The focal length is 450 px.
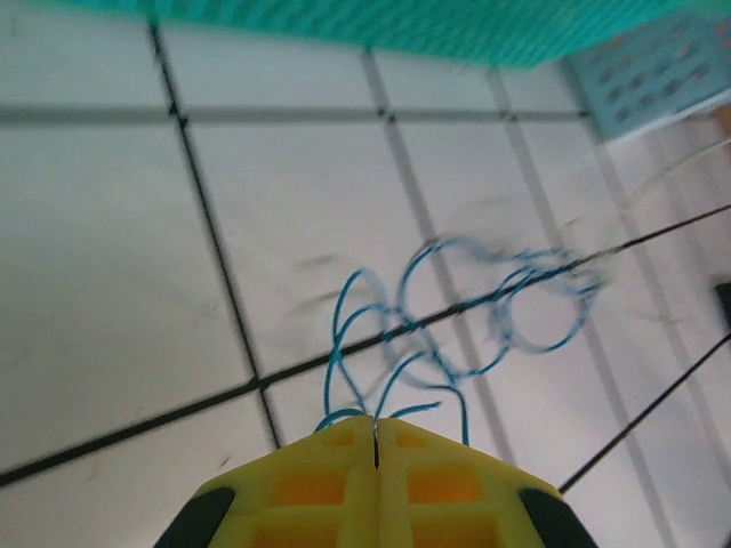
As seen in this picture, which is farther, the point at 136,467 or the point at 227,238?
the point at 227,238

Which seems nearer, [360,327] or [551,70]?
[360,327]

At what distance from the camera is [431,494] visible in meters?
0.073

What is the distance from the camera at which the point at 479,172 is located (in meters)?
0.247

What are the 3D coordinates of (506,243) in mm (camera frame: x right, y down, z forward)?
(78, -18, 245)

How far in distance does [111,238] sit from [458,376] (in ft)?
0.483

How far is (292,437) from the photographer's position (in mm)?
155

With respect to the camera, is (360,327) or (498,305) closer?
(360,327)

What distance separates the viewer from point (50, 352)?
12.4 cm

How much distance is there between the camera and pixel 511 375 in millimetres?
220

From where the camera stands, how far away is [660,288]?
1.081 ft

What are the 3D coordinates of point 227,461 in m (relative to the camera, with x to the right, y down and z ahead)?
(-0.043, 0.058, 0.142)

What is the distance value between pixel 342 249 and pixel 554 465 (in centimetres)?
15.0

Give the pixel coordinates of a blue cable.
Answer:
(457, 331)

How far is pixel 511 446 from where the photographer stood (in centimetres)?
20.8

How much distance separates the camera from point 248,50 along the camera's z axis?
0.185 meters

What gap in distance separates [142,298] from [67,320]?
2.1cm

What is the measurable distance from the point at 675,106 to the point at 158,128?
31.1 cm
